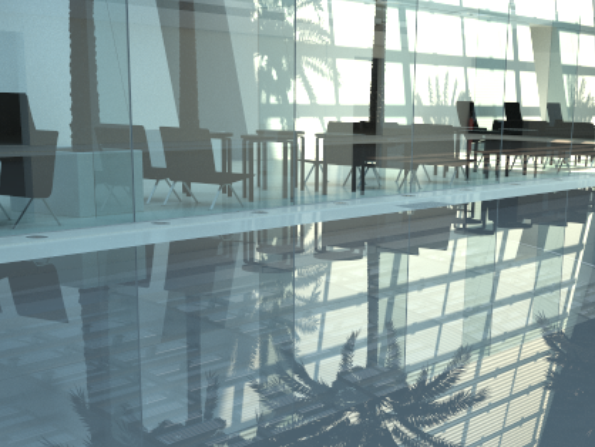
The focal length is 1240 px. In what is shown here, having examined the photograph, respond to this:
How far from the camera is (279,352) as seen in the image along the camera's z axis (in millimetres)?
6902

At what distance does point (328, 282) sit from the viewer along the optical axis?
9526 millimetres

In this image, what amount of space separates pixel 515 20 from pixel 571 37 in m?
2.23

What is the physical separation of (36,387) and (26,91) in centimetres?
617

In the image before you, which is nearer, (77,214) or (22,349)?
(22,349)

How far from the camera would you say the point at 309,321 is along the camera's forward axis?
7887 millimetres

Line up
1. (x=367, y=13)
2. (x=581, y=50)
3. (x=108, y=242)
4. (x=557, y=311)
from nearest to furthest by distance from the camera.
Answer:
(x=557, y=311) < (x=108, y=242) < (x=367, y=13) < (x=581, y=50)

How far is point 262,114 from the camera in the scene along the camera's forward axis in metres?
14.7

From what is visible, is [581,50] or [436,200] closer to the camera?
[436,200]

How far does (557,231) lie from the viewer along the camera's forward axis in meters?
13.6

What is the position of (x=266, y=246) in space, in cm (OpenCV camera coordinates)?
(-28, 22, 1164)

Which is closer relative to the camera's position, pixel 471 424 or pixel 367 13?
pixel 471 424

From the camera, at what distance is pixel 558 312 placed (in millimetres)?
8376

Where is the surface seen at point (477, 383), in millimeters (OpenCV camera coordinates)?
(902, 786, 6198)

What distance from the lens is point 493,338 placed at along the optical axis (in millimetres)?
7422

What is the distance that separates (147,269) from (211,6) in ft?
15.1

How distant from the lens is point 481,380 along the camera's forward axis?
6.27 m

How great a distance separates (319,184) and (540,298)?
23.0ft

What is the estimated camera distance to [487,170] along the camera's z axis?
19611 millimetres

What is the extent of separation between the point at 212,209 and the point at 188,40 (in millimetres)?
1747

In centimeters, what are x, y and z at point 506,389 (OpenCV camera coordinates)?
(103, 80, 608)

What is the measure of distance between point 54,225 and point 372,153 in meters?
5.74

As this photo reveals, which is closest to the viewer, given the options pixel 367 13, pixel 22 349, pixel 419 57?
pixel 22 349
